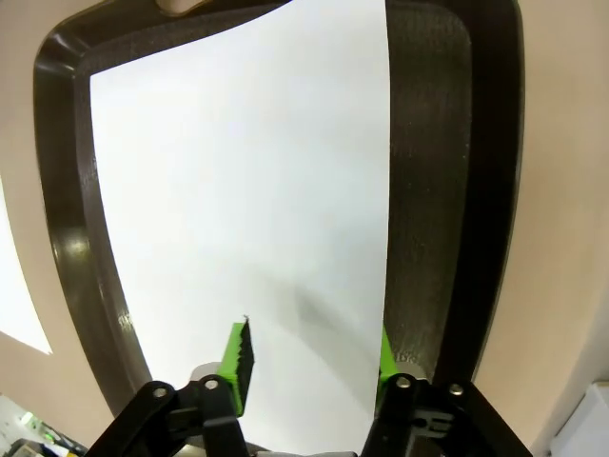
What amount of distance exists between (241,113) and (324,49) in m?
0.054

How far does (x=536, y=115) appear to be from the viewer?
14.3 cm

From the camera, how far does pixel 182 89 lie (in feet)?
0.558

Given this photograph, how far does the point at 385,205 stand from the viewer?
16.9cm

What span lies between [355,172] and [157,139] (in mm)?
115

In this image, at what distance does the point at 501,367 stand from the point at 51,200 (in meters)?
0.330

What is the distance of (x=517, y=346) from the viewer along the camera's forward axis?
0.187 m

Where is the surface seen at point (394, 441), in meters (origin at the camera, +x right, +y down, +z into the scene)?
(0.023, 0.052, 0.075)

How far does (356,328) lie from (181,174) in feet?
0.444

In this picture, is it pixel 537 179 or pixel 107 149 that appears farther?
pixel 107 149

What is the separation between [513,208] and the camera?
0.472ft

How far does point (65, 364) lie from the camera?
0.300m

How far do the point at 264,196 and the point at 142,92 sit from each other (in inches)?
3.84

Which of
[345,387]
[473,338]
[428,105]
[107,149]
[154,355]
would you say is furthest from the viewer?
[154,355]

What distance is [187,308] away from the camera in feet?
0.715

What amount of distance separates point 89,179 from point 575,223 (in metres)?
0.309

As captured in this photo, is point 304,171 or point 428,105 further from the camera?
point 304,171

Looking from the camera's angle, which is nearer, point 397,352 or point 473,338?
point 473,338

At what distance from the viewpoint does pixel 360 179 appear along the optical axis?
0.551ft

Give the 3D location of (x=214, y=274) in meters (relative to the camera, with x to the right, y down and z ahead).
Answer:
(-0.056, 0.024, 0.204)

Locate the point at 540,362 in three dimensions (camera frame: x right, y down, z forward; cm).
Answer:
(16.3, 8.8, 18.8)

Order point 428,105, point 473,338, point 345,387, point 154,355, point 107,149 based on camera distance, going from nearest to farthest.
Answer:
point 428,105 < point 473,338 < point 107,149 < point 345,387 < point 154,355

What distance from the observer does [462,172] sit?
0.156m
